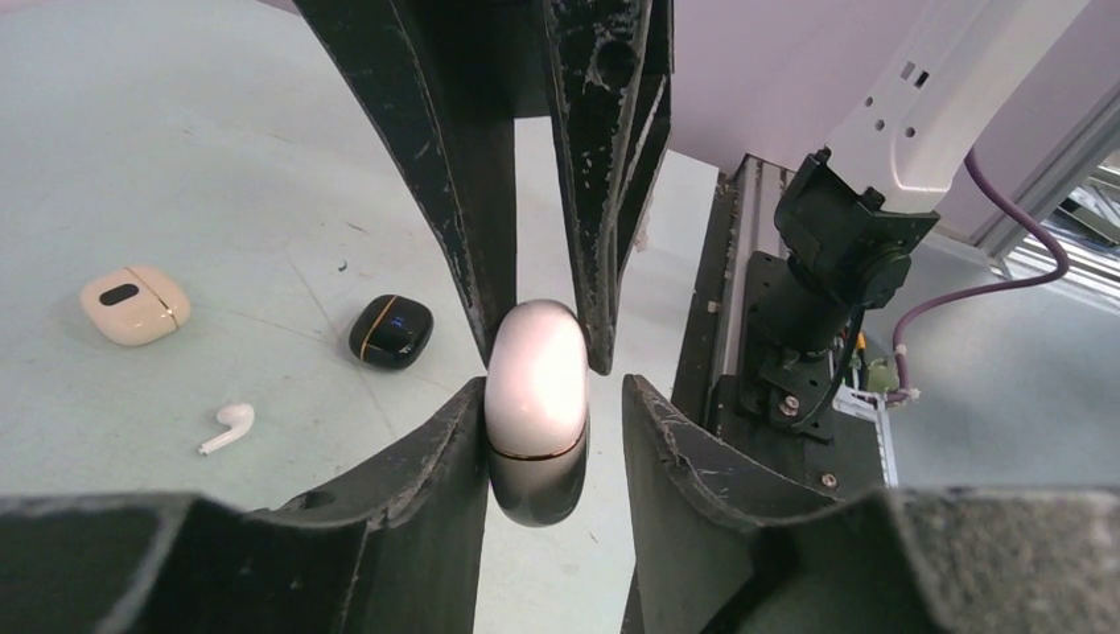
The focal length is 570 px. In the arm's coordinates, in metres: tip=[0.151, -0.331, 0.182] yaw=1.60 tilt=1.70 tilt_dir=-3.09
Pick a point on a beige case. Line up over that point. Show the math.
Beige case: pixel (134, 300)
Going straight down, the gripper lands at: (478, 619)
Gap right in the image ≈ -0.214 m
Gap up in the image ≈ 0.143 m
Image right, in the arm's axes = (cos(yaw), sin(yaw)) = (cos(1.60), sin(1.60)) = (-0.029, 1.000)
Image up, in the arm's axes = (-sin(yaw), cos(yaw)) = (-1.000, -0.029)
Move = gap right * image right + gap up * image up = -0.214 * (-0.029, 1.000) + 0.143 * (-1.000, -0.029) = (-0.137, -0.218) m
New position = tip + move = (0.151, -0.331) + (-0.137, -0.218) = (0.014, -0.549) m
Length of the move = sqrt((-0.137)^2 + (-0.218)^2) = 0.257 m
Lined up already (within 0.02 m)? 0.257 >= 0.02, so no
